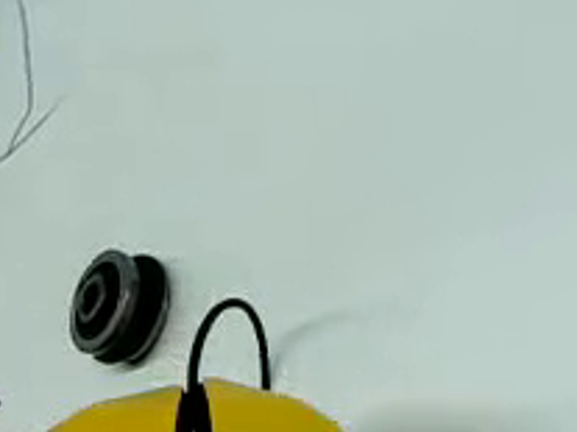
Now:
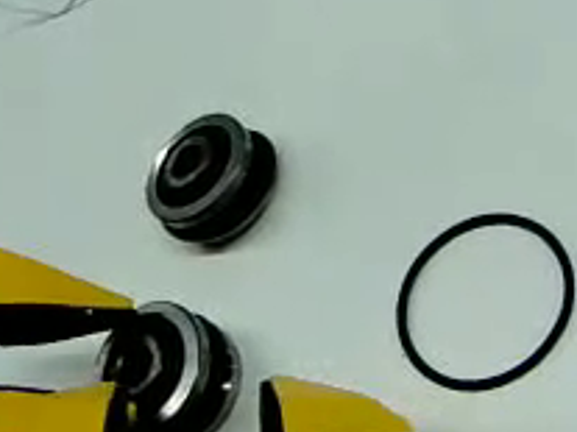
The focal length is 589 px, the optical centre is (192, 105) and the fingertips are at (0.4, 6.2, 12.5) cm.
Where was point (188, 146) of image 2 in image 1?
[90, 284]
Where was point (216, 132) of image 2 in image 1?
[107, 267]
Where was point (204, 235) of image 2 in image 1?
[122, 355]
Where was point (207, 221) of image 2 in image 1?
[117, 344]
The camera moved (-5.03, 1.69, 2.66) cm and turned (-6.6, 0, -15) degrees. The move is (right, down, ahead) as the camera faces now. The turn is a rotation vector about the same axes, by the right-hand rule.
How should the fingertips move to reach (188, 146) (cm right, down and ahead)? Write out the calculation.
Same point in image 1: (90, 284)
Lens distortion: small
Corrected for the turn = (90, 284) rotated by (6.6, 0, 15) degrees = (59, 182)
Disparity in x = 59 - 188 = -129 px
Pixels from centre = 59 - 192 = -133 px
Depth = (focal length * move right - pixels from centre * move ahead) / disparity = (589 * (-5.03) - (-133) * 2.66) / (-129) = (-2962.67 - (-353.78)) / (-129) = -2608.89 / (-129) = 20.2 cm
Right of the camera = (x - centre x) * depth / focal length = (188 - 192) * 20.2 / 589 = -0.1 cm
Down from the camera = (y - centre y) * depth / focal length = (146 - 105) * 20.2 / 589 = 1.4 cm
Offset = (right, down, depth) - fingertips = (-0.1, 1.4, 20.2) - (0.4, 6.2, 12.5) = (-0.5, -4.8, 7.7) cm
Would the fingertips close on that exact spot? no
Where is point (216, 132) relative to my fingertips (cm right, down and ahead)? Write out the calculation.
Same point in image 1: (107, 267)
Lens distortion: small
Corrected for the turn = (107, 267) rotated by (6.6, 0, 15) degrees = (79, 170)
Disparity in x = 79 - 216 = -137 px
Pixels from centre = 79 - 192 = -113 px
Depth = (focal length * move right - pixels from centre * move ahead) / disparity = (589 * (-5.03) - (-113) * 2.66) / (-137) = (-2962.67 - (-300.58)) / (-137) = -2662.09 / (-137) = 19.4 cm
Right of the camera = (x - centre x) * depth / focal length = (216 - 192) * 19.4 / 589 = 0.8 cm
Down from the camera = (y - centre y) * depth / focal length = (132 - 105) * 19.4 / 589 = 0.9 cm
Offset = (right, down, depth) - fingertips = (0.8, 0.9, 19.4) - (0.4, 6.2, 12.5) = (0.4, -5.3, 6.9) cm
Would the fingertips close on that exact spot? no
